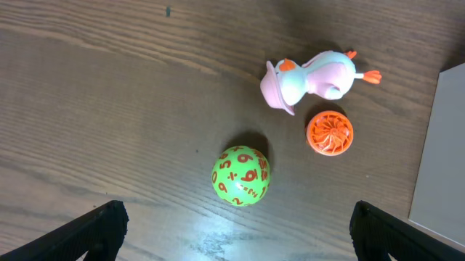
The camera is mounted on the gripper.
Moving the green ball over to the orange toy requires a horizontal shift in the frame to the right.
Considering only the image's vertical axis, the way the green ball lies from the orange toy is down.
